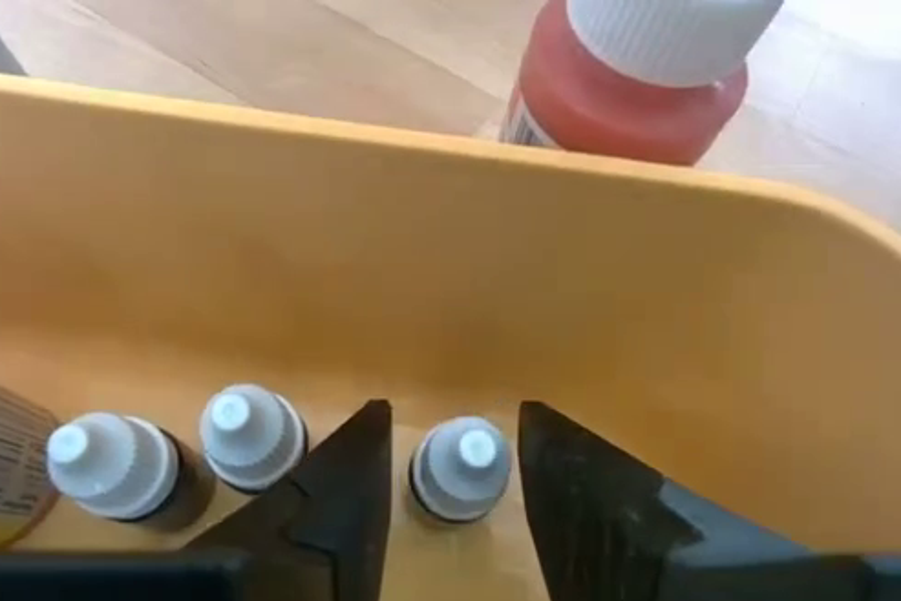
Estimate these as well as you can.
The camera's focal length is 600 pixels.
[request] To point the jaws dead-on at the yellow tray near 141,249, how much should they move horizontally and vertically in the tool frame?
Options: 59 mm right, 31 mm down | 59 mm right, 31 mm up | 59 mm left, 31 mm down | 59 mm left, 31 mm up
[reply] 59 mm left, 31 mm up
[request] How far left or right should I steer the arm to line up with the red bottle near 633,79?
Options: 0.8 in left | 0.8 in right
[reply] 0.8 in right
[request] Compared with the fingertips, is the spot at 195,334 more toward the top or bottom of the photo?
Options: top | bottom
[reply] top
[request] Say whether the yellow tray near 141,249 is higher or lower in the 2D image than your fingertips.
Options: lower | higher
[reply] higher
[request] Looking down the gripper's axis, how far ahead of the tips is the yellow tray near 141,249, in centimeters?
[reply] 1.0 cm
